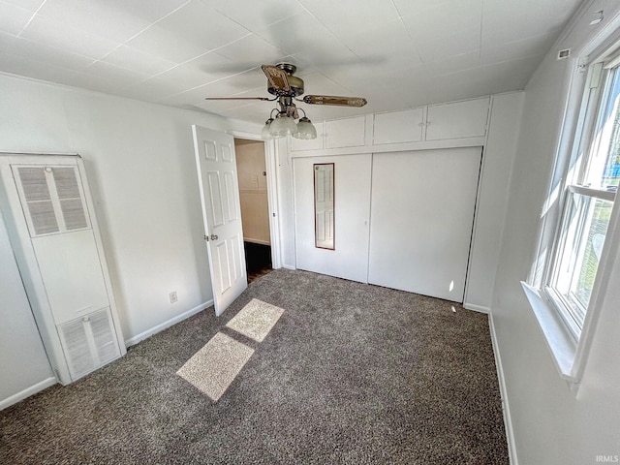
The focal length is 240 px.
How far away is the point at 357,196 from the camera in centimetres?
323

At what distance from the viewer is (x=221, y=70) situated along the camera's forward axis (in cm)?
162

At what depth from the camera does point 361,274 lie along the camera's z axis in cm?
344

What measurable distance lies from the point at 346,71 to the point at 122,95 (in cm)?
184

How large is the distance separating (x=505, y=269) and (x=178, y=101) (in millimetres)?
3288

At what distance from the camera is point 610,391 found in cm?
64

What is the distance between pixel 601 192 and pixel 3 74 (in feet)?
10.4

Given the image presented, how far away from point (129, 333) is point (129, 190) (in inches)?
51.9

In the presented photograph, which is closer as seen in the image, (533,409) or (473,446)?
(533,409)

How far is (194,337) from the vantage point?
2355 millimetres

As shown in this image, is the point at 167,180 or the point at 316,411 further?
the point at 167,180

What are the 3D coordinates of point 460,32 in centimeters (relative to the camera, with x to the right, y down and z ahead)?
(77, -102, 124)

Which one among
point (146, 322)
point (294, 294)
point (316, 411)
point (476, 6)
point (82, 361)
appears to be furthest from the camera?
point (294, 294)

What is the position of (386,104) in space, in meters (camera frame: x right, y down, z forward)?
(0.78, -1.32, 2.49)

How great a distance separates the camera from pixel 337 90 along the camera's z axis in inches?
80.0

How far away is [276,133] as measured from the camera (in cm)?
160

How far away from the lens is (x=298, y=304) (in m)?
2.92

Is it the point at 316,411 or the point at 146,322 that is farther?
the point at 146,322

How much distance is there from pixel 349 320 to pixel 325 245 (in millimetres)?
1304

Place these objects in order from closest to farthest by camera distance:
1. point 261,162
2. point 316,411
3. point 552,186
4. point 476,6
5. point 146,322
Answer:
point 476,6 → point 552,186 → point 316,411 → point 146,322 → point 261,162

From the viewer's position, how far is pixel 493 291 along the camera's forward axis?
254 centimetres

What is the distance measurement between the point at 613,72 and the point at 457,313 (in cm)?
229

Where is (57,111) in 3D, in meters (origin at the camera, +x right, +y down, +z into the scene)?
(-1.81, -0.87, 1.75)
